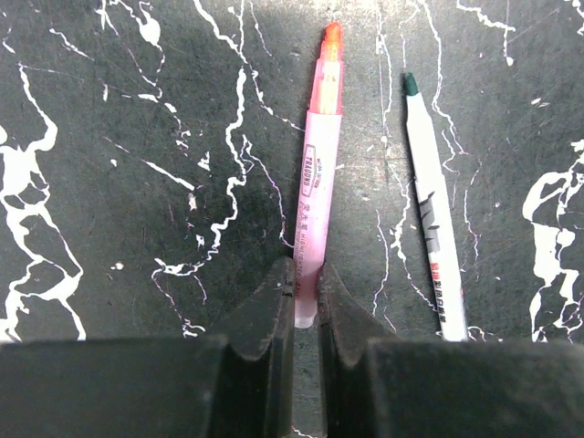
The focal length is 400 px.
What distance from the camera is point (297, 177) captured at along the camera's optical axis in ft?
0.45

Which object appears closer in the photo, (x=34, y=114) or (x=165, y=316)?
(x=34, y=114)

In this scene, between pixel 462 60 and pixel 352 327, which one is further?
pixel 462 60

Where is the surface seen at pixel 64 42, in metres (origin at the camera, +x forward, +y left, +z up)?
(0.118, 0.067, 0.052)

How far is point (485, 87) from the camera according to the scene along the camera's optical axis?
0.13 meters

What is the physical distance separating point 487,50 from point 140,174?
0.397ft

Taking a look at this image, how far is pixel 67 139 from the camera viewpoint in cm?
12.9

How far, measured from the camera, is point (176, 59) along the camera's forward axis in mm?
122

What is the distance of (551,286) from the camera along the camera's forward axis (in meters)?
0.16

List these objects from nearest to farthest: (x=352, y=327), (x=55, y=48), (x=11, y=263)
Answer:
(x=352, y=327)
(x=55, y=48)
(x=11, y=263)

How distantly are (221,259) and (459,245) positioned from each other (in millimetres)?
92

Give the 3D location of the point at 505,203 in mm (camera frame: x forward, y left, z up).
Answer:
(146, -81, 6)

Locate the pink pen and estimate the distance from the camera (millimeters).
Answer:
[318, 182], 132 millimeters

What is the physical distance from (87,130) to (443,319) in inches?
5.77

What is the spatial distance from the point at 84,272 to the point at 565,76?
183 mm

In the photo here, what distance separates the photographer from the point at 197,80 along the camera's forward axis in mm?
124

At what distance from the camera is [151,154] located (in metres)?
0.13

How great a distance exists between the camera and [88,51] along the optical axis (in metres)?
0.12
